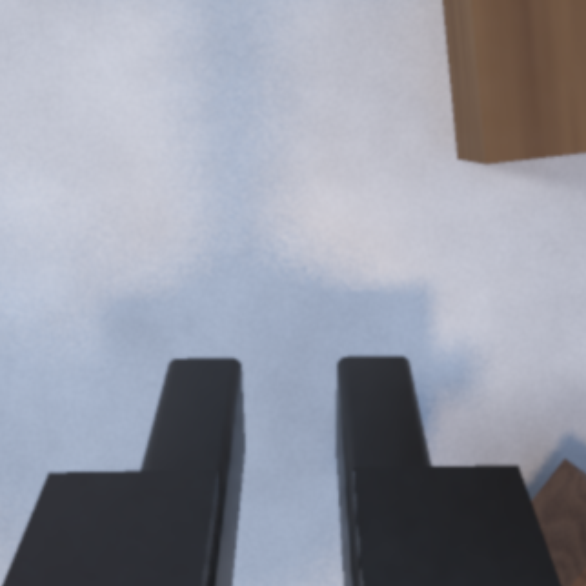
sideways offset the block at (550, 0) vs gripper
Use cm. Return JSON. Use signs: + is right.
Answer: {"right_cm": 4.9}
What is the full left/right, up/down, forward/back move of the jaws toward the spot at (306, 565), in cm? Return JSON. Count right and down and forward as positive.
Answer: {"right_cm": 0.3, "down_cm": 5.1, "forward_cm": 1.0}
What is the remaining forward travel for the fingers to reach the block at (550, 0), in cm? Return JSON.
Answer: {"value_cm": 2.8}
